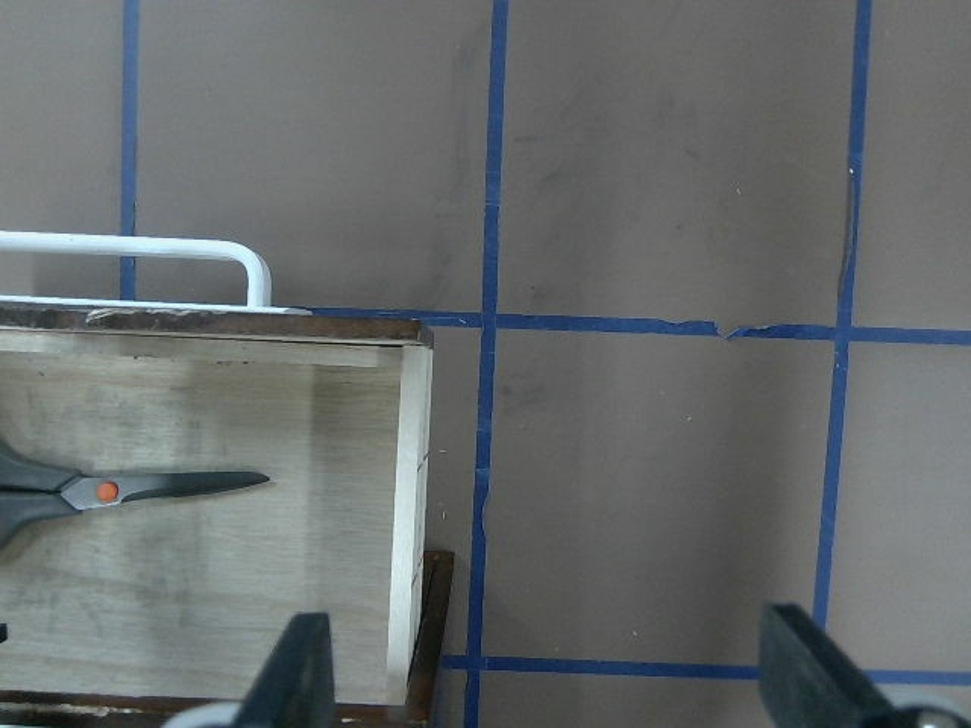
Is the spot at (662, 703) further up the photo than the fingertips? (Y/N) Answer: N.
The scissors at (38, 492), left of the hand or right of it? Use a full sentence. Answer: To center on the scissors at (38, 492), the arm must translate left.
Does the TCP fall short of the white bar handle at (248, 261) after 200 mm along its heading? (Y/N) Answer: N
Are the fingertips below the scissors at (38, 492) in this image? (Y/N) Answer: Y.
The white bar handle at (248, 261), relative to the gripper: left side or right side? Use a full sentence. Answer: Horizontally, the white bar handle at (248, 261) is offset from the gripper to the left.
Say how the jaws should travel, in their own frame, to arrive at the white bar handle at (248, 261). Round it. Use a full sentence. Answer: Move the gripper 5 in left, 4 in up and 7 in forward.
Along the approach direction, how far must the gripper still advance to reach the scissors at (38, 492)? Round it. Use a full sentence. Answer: In the pointing direction, the distance still to close between the jaws and the scissors at (38, 492) is 7 in.
